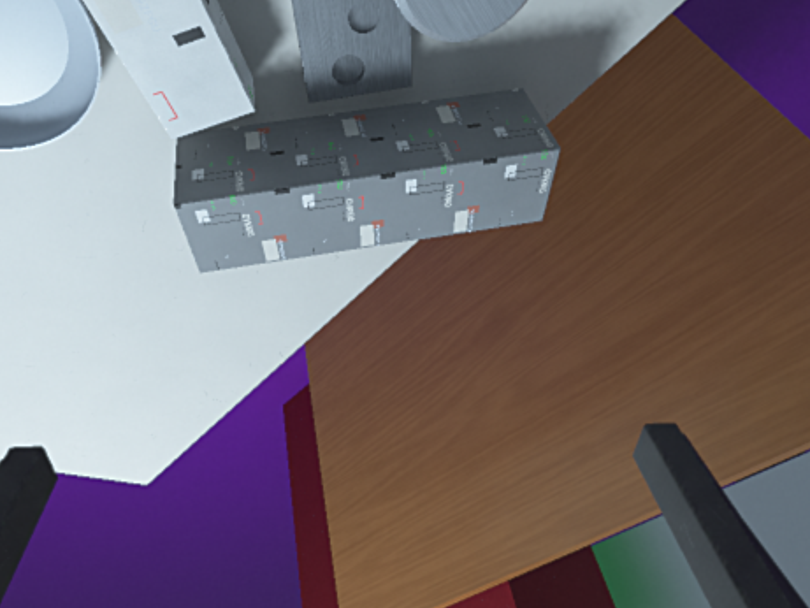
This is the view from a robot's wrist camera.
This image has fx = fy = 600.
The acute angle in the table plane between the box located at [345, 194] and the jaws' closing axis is 3 degrees.
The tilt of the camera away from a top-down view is 52 degrees.
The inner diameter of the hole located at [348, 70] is 2.2 centimetres.
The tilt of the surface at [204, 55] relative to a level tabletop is 0 degrees.
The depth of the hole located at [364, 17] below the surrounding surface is 0.4 centimetres.
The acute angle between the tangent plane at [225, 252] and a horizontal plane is 0 degrees.
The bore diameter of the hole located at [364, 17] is 2.1 centimetres.
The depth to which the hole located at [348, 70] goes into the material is 0.6 centimetres.
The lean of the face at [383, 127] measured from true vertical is 0 degrees.
